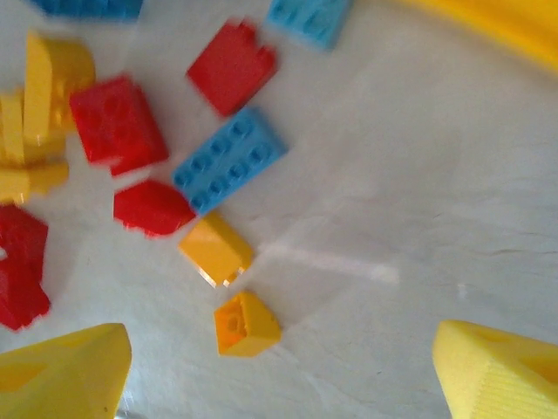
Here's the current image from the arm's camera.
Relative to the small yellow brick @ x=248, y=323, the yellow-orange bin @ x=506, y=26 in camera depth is closer.
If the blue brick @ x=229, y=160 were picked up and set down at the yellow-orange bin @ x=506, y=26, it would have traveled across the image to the right.
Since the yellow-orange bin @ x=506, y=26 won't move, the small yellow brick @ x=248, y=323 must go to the right in the image to meet it.
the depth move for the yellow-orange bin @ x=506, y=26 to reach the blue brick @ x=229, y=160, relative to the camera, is farther
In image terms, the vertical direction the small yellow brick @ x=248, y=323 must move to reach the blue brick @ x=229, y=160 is up.
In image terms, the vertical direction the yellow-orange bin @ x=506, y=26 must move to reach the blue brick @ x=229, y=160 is down.
